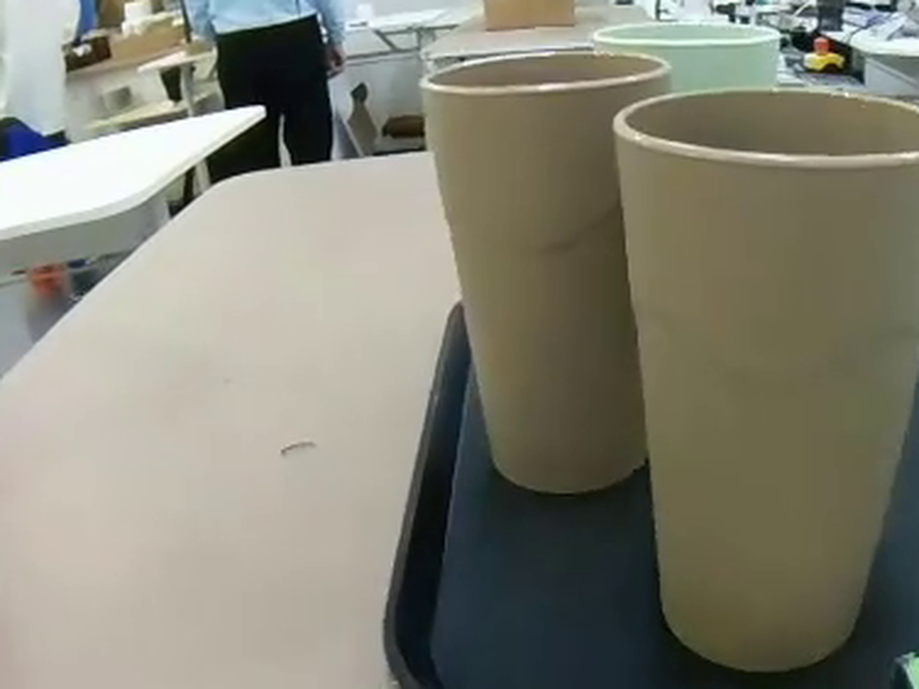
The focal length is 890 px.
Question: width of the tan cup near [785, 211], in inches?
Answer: 3 inches.

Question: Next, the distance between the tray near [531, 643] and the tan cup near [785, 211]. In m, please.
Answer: 0.16 metres.

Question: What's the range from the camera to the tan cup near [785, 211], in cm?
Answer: 17 centimetres.

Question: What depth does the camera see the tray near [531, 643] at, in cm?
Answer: 28 centimetres.

